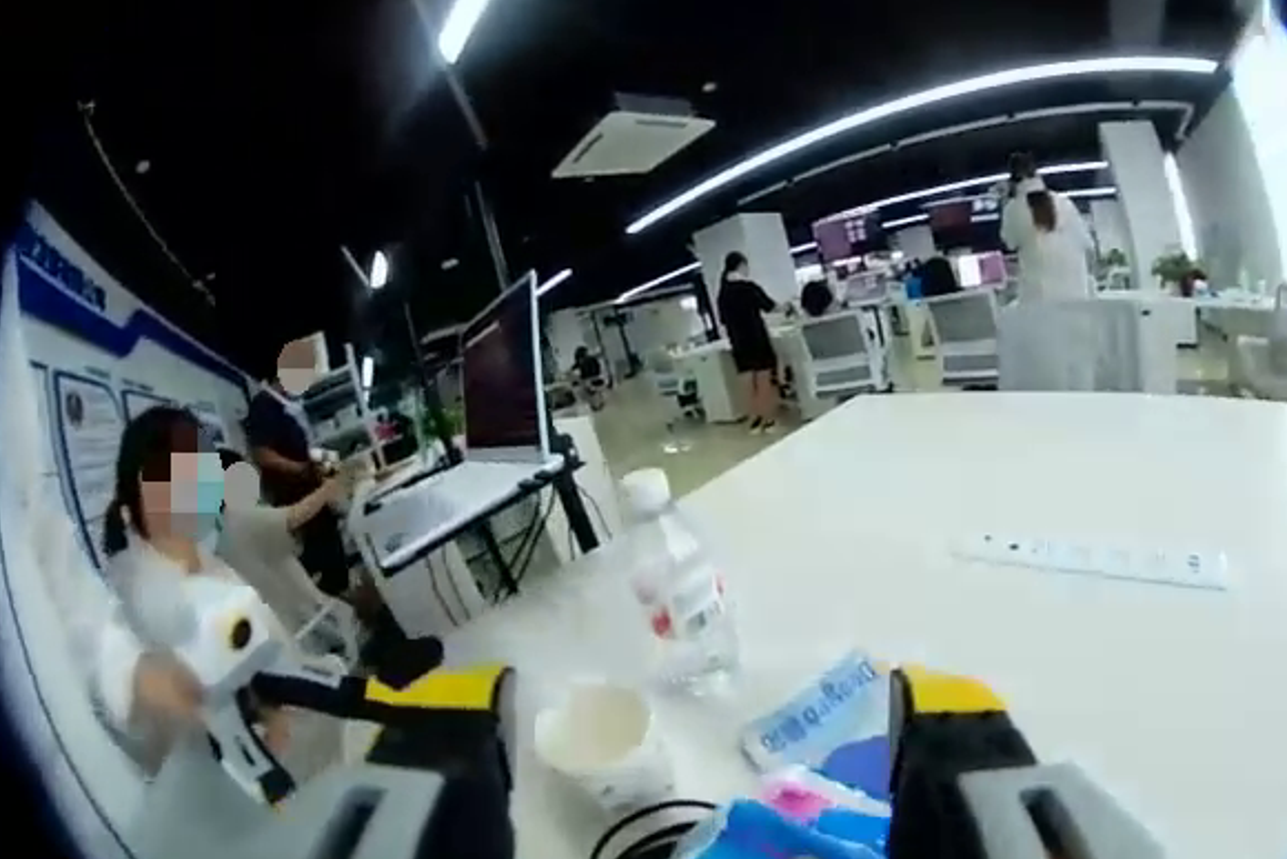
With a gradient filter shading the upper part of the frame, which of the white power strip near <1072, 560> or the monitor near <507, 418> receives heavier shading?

The monitor.

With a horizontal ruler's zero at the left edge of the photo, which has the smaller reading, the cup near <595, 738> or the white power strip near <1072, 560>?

The cup.

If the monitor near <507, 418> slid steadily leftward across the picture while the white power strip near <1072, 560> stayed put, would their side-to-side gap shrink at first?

No.

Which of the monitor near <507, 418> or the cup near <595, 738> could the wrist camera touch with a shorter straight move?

The cup.

